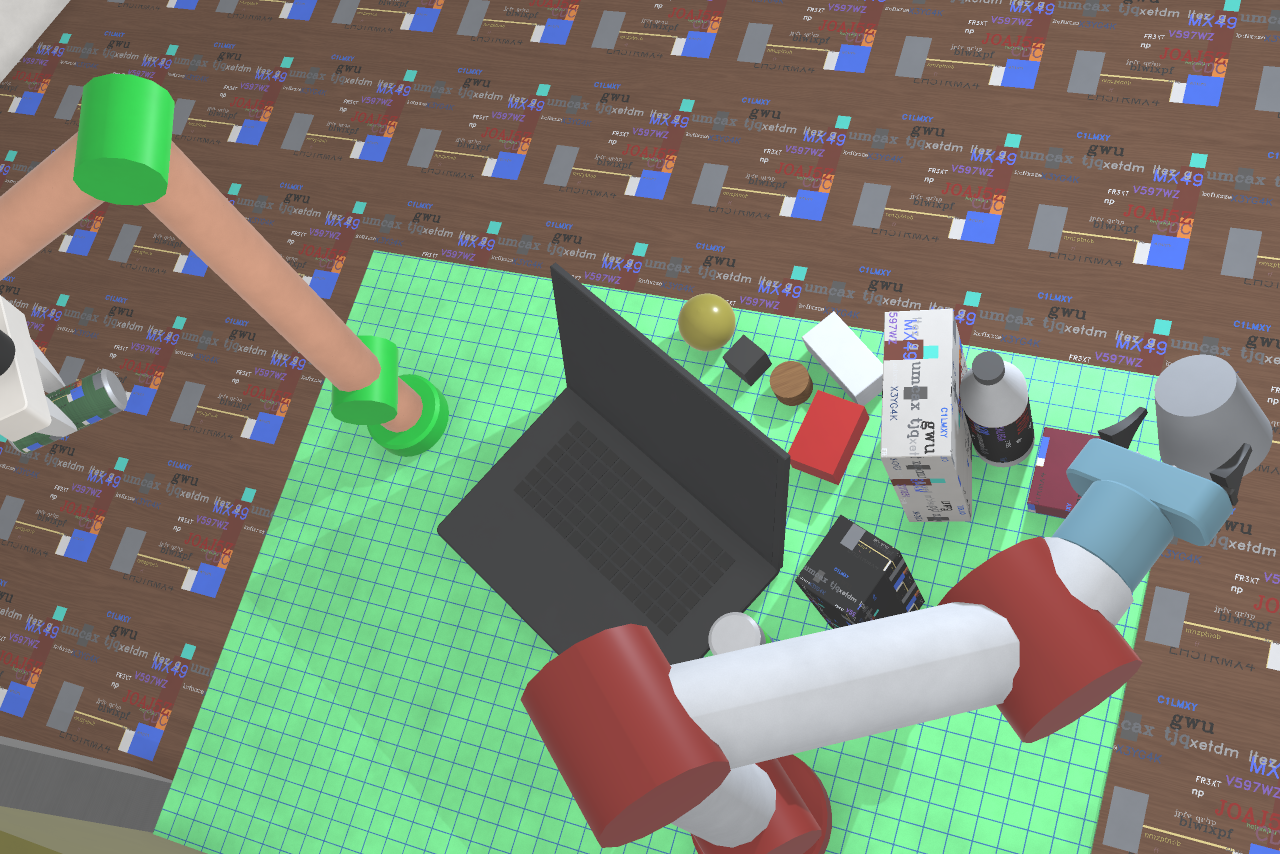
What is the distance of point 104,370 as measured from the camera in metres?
1.728

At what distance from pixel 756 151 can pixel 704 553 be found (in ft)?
4.197

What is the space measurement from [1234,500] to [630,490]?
714 mm

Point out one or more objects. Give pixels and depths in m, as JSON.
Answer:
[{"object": "block", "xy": [828, 437], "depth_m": 1.605}]

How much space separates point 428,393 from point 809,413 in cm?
46.9

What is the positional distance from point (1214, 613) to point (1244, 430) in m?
1.126

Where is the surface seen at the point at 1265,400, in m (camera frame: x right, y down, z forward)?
(0.971, -0.041, 2.289)

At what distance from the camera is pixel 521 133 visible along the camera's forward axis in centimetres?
289.4

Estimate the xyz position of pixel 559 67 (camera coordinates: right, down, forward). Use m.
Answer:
(-0.160, -0.713, 2.923)

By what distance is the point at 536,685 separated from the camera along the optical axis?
1055mm

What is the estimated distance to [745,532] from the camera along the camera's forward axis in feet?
5.248

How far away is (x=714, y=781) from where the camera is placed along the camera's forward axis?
106.2 centimetres

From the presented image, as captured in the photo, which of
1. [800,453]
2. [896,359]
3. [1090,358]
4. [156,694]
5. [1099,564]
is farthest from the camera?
[156,694]

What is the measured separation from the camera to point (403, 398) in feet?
5.667

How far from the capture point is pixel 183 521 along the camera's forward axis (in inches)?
110.57

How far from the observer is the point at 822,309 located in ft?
8.425

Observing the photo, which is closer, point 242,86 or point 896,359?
point 896,359

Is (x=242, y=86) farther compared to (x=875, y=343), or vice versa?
(x=242, y=86)
